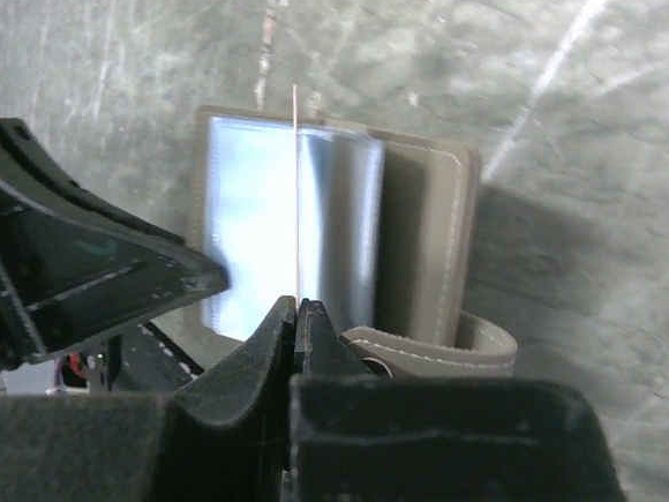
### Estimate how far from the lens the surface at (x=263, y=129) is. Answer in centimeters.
18.0 centimeters

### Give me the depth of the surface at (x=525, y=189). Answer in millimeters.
146 millimeters

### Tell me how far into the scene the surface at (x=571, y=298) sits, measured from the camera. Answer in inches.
5.5 inches

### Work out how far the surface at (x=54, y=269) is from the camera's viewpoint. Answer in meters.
0.206 meters

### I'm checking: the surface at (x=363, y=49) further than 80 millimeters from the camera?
Yes

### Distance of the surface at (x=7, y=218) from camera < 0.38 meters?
Yes

